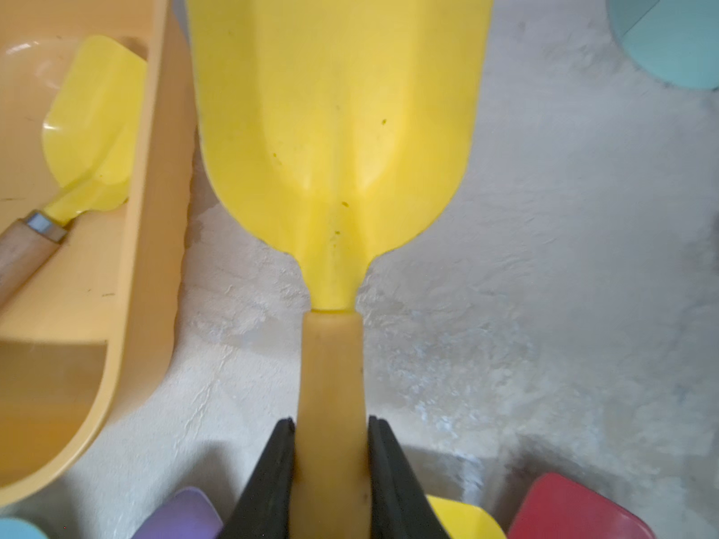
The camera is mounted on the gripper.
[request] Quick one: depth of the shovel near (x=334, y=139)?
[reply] approx. 3.8 in
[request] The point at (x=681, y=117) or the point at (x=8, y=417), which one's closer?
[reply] the point at (x=8, y=417)
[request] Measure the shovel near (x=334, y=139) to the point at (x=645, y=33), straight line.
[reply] approx. 10.0 in
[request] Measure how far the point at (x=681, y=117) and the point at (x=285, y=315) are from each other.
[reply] approx. 11.5 in
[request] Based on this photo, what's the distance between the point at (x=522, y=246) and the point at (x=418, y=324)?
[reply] approx. 3.2 in
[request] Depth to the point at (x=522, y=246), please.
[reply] approx. 8.0 in
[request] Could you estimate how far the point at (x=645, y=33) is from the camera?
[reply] approx. 8.5 in
